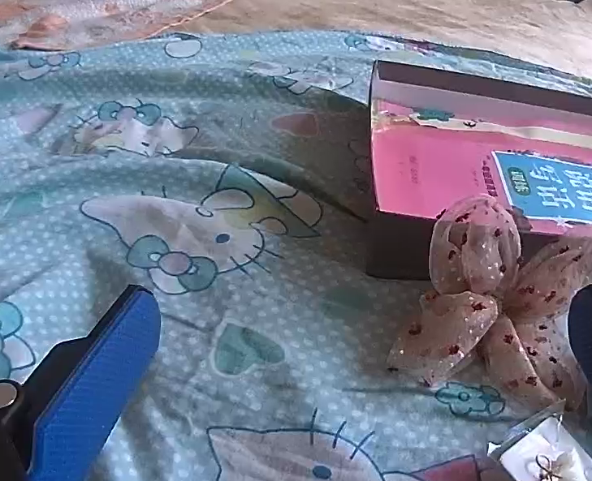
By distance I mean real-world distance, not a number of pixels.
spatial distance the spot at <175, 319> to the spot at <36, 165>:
6 in
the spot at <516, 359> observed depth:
8 in
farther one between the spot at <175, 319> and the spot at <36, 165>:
the spot at <36, 165>
